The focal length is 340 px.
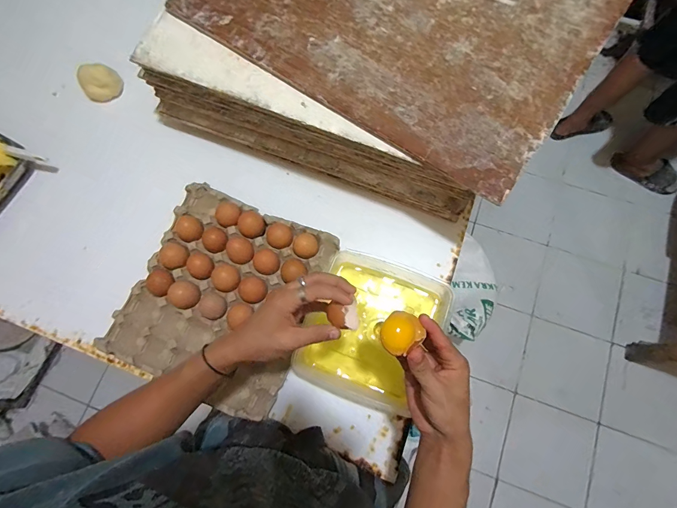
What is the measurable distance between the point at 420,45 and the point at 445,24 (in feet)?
0.185

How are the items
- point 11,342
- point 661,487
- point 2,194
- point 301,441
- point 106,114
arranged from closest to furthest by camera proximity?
point 301,441, point 2,194, point 106,114, point 661,487, point 11,342

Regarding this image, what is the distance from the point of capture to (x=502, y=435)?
1212 mm

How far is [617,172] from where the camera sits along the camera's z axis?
1.443 m

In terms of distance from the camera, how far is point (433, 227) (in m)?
0.606

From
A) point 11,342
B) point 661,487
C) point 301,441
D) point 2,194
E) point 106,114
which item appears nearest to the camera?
point 301,441

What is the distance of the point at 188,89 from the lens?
21.81 inches

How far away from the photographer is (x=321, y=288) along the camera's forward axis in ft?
1.195

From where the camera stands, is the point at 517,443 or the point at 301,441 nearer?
the point at 301,441

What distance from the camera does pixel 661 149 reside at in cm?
128.8

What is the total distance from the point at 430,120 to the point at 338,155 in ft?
0.524

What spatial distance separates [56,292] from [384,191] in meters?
0.830

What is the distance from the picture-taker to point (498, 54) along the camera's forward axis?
1.647ft

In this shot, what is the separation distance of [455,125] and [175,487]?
511 mm

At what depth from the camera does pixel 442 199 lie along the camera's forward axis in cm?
57.2

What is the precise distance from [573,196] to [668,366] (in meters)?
0.700

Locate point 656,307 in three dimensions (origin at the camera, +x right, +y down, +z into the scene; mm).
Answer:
(1153, 192, 1242)

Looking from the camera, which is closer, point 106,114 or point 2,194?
point 2,194

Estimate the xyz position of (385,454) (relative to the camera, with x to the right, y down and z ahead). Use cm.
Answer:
(7.2, 30.7, 52.2)

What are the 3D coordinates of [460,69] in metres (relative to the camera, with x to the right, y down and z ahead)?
(0.178, -0.268, 0.497)

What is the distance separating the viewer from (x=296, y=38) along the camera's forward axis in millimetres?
519

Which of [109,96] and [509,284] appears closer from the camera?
[109,96]

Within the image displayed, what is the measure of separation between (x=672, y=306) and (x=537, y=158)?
28.47 inches
